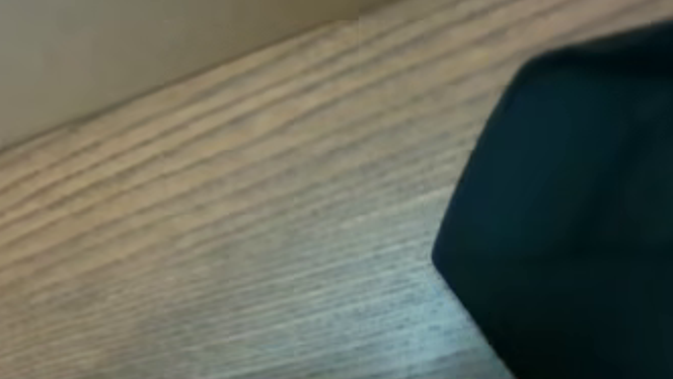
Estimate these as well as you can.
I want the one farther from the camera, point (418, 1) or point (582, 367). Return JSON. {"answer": "point (418, 1)"}
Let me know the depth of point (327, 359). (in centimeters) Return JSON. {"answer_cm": 23.7}
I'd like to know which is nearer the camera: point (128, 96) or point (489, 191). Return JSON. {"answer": "point (489, 191)"}
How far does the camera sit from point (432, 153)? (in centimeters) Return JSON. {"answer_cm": 25.1}
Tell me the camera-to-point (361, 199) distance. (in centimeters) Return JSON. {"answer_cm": 25.2}
